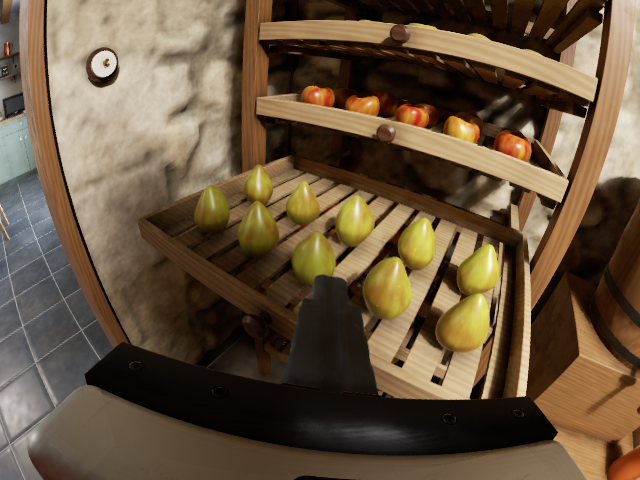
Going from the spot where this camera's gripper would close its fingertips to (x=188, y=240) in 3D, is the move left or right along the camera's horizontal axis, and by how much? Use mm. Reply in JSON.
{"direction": "left", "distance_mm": 224}

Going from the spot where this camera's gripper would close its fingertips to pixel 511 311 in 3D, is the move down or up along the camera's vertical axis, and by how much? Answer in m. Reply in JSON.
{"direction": "down", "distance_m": 0.072}

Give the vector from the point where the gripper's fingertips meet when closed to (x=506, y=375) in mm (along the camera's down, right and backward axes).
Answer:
(127, 218, -84)

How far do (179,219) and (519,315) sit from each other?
57.6 centimetres

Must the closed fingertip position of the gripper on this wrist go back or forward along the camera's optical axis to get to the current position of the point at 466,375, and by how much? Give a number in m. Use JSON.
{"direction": "forward", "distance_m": 0.089}

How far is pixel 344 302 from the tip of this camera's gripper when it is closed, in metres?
0.046

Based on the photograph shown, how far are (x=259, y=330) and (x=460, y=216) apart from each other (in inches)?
18.62

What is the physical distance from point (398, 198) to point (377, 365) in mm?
449

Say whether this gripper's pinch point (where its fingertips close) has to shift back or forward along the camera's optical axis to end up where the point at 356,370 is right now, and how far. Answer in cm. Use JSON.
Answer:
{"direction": "back", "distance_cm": 10.5}

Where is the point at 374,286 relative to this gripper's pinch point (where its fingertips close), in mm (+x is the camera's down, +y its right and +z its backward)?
(16, 55, -123)

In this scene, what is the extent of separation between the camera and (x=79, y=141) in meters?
0.502

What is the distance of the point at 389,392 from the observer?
0.893 ft

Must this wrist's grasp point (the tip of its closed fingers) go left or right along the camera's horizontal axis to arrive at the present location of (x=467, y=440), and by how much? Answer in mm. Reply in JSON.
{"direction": "right", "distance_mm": 30}

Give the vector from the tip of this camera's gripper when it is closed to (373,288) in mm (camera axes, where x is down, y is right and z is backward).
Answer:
(18, 54, -124)

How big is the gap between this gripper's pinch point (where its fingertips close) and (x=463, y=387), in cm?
21.3

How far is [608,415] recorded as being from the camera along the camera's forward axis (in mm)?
428

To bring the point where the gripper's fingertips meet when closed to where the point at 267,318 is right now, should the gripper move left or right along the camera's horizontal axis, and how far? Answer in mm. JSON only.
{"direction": "left", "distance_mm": 63}

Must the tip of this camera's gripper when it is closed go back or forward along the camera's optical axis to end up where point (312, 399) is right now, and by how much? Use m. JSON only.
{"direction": "back", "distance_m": 0.137}

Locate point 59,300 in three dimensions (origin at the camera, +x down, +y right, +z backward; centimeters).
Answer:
(35.4, -152.3, -127.7)

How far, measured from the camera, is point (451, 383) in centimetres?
28.6
